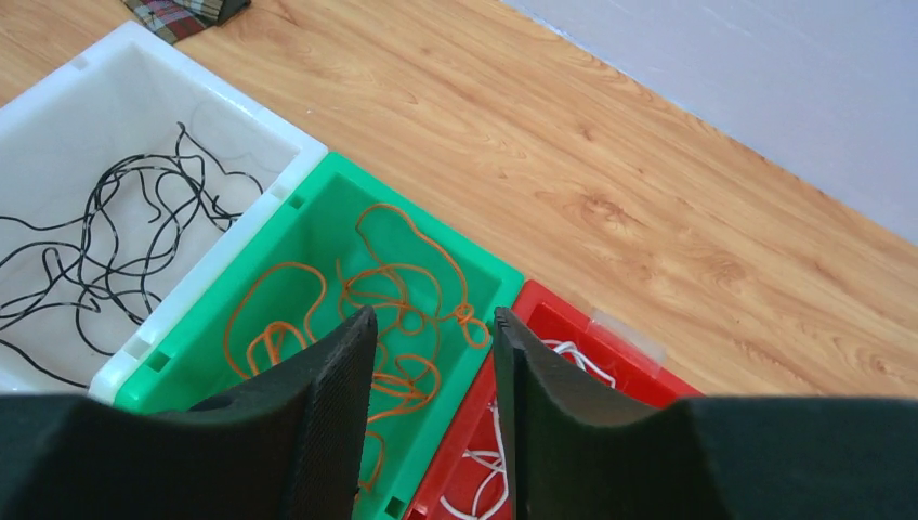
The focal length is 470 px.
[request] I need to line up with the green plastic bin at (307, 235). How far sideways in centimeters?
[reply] Left: 6.9 cm.
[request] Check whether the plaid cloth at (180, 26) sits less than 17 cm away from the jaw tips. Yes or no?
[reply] No.
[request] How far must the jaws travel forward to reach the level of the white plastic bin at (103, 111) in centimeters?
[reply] Roughly 12.8 cm.
